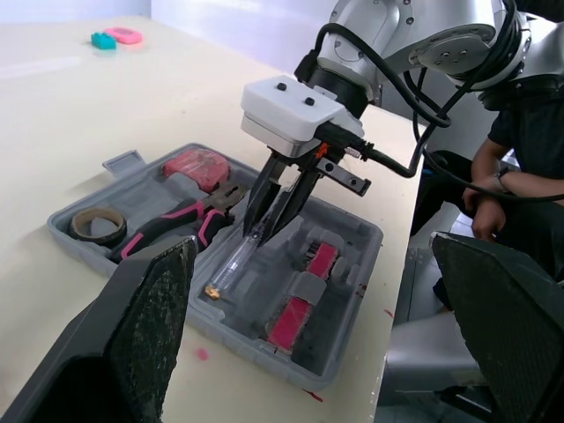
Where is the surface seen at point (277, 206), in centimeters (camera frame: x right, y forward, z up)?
(-0.6, 27.9, 0.5)

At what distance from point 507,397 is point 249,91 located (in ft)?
0.55

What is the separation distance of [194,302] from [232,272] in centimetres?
4.1

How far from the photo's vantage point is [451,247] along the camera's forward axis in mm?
94

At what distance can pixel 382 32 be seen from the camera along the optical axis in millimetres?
228

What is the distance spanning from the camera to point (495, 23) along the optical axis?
0.24m

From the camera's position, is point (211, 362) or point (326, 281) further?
point (326, 281)

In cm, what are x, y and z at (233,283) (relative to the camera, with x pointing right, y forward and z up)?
(-3.8, 25.9, -5.2)

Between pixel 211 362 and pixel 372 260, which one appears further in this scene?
pixel 372 260

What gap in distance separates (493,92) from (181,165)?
0.30 metres

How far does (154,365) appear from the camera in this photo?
7.0cm

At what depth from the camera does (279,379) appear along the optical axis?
21.8cm

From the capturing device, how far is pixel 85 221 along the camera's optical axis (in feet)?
0.88

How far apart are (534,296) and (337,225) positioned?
0.29 metres

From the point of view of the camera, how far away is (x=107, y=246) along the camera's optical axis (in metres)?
0.26

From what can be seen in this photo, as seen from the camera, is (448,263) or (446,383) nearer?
(448,263)

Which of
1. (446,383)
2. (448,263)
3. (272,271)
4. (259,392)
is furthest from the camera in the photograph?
(446,383)

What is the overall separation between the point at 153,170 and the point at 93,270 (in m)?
0.13

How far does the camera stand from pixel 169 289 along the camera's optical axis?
8.0cm

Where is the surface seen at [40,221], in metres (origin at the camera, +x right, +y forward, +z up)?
(-0.192, 0.268, -0.007)

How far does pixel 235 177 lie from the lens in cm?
36.9

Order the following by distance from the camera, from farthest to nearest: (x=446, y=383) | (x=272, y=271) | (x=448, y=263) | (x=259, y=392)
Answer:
(x=446, y=383) > (x=272, y=271) > (x=259, y=392) > (x=448, y=263)

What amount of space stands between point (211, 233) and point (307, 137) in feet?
0.45
